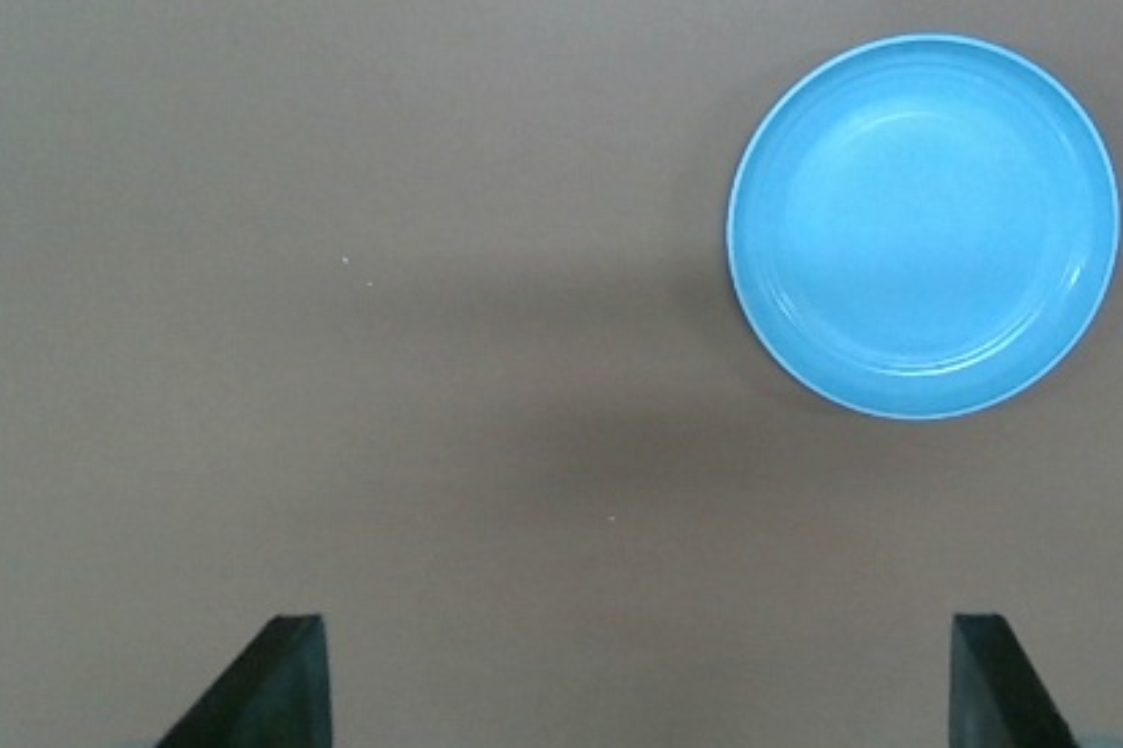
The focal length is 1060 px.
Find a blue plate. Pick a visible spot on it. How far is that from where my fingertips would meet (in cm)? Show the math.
Where the fingertips would meet: pixel (643, 638), depth ≈ 16.4 cm
Blue plate: pixel (923, 227), depth ≈ 54.5 cm
Forward = object depth − fingertip depth = 54.5 − 16.4 = 38.1 cm
Right of the fingertips ≈ 12.1 cm
Down from the fingertips ≈ -6.9 cm
Total distance = √(forward² + right² + down²) = √(38.1² + 12.1² + (-6.9)²) = 40.6 cm
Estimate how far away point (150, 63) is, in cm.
54.0
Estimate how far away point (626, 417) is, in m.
0.57
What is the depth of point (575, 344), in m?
0.56
